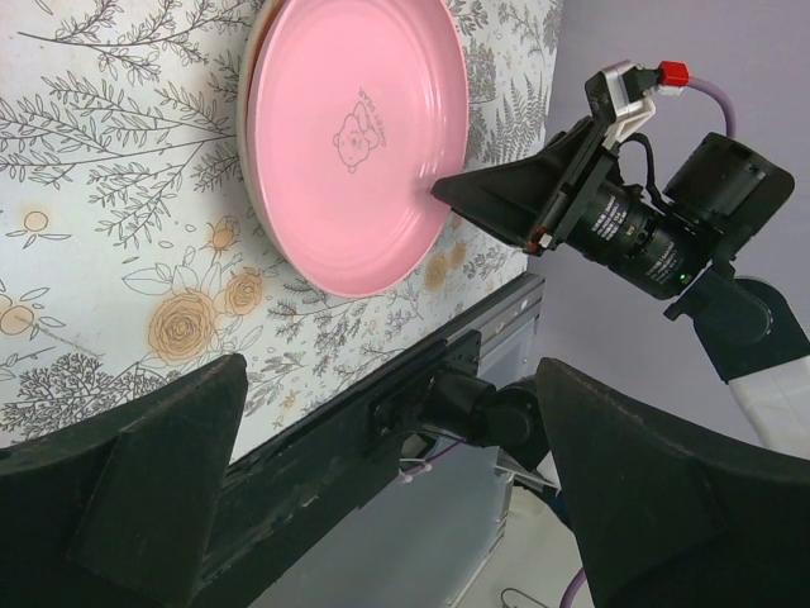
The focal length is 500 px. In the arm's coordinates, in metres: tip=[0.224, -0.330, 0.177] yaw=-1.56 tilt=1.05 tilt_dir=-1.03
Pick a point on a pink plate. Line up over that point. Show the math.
Pink plate: at (358, 101)
Spot straight below the gripper: (113, 268)
Gap right in the picture: about 0.164 m
Gap up in the picture: about 0.068 m
Picture right, in the arm's axes = (cos(yaw), sin(yaw)) = (cos(-1.56), sin(-1.56)) = (0.011, -1.000)
Picture up, in the arm's axes = (-sin(yaw), cos(yaw)) = (1.000, 0.011)
Move = gap right * picture right + gap up * picture up = 0.164 * (0.011, -1.000) + 0.068 * (1.000, 0.011) = (0.070, -0.163) m
New position = tip + move = (0.224, -0.330) + (0.070, -0.163) = (0.294, -0.493) m
Length of the move = sqrt(0.070^2 + (-0.163)^2) = 0.177 m
Already lined up (within 0.02 m)? 0.177 >= 0.02, so no
